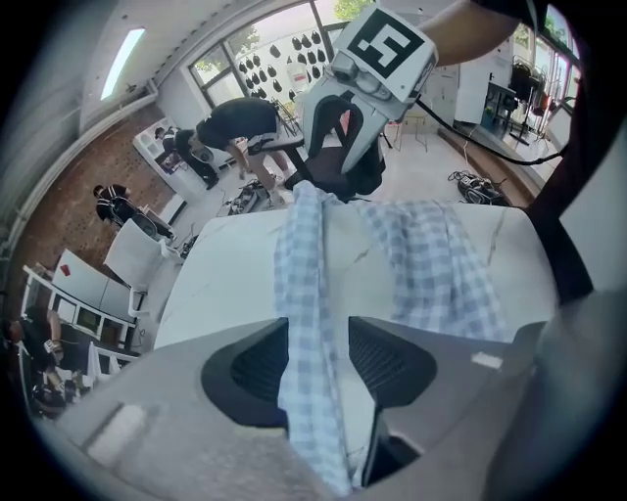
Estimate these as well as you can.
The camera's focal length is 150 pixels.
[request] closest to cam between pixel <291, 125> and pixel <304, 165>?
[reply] Pixel <304, 165>.
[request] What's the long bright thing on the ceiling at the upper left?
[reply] It's a lit strip light.
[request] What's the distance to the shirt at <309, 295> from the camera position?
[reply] 6.7 in.
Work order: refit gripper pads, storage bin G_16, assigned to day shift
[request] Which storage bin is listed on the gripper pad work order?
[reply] The work order lists storage bin G_16.
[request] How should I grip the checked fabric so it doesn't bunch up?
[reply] Pinch it lightly near an edge or corner, lift it slowly, and keep it taut as you move it.
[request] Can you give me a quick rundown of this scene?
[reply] A gripper is reaching over a white table with blue and white checked cloth on it, and a second gripper with a black and white square marker is at the far side. Behind the table is a bright room with several people in dark tops, a brick wall and big windows.
